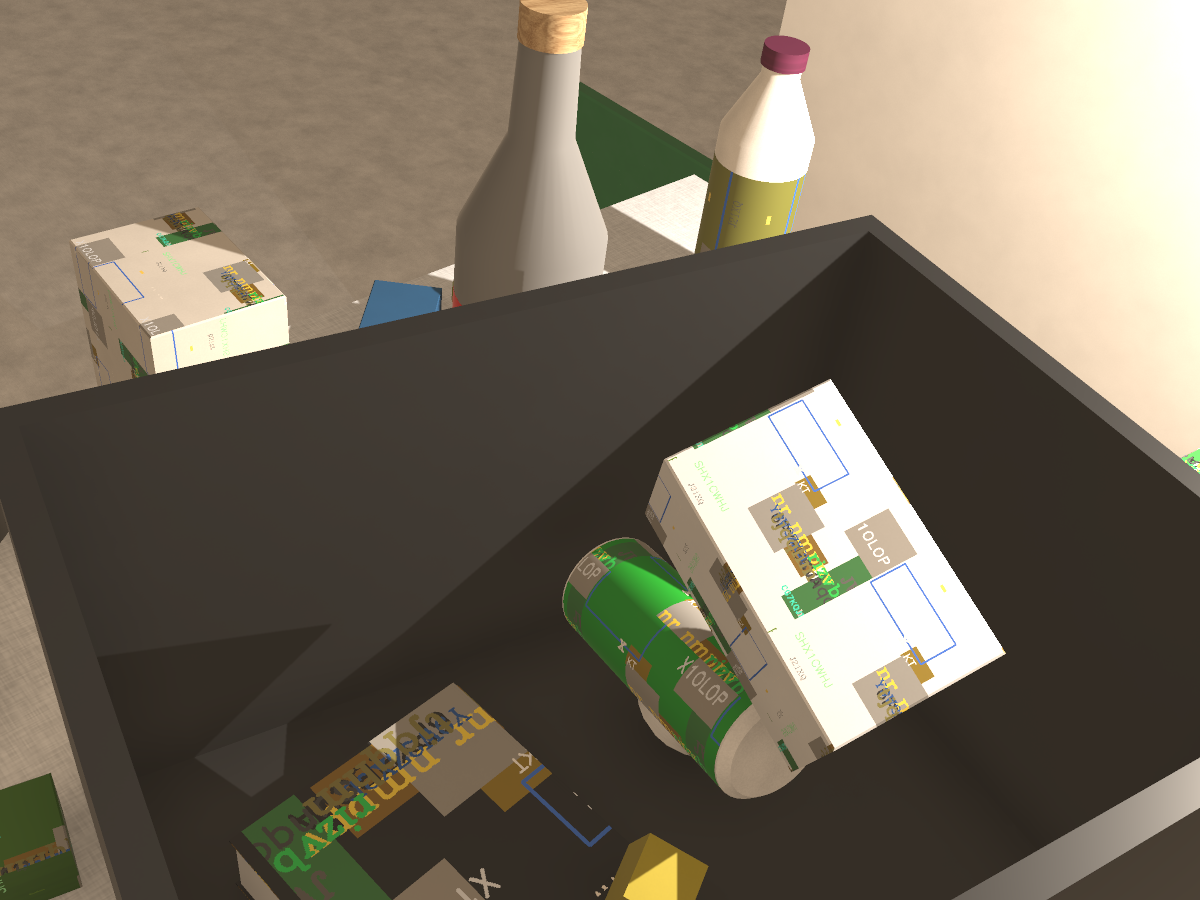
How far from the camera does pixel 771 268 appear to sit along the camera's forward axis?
557 mm

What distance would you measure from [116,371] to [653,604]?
1.000 ft

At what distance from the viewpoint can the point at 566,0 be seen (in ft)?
1.75

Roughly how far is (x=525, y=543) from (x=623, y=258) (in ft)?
1.32

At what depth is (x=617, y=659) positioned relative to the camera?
53.0 cm

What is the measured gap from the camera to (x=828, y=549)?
426 mm

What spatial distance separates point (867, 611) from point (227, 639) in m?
0.28

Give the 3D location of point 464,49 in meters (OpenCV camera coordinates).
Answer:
(-0.341, -1.009, 3.055)

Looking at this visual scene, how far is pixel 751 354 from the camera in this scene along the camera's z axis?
1.936 ft

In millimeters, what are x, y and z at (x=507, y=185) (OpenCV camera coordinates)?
(-43, -124, 568)

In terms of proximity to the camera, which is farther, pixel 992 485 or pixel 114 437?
pixel 992 485

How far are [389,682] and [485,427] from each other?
16.1 cm

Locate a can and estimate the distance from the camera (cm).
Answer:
(672, 663), 50.1 cm

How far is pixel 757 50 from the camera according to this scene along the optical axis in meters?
3.27

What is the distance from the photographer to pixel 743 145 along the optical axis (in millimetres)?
800

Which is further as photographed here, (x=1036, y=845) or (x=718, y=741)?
(x=1036, y=845)

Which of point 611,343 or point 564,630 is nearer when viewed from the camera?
point 611,343

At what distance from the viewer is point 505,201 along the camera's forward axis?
570mm
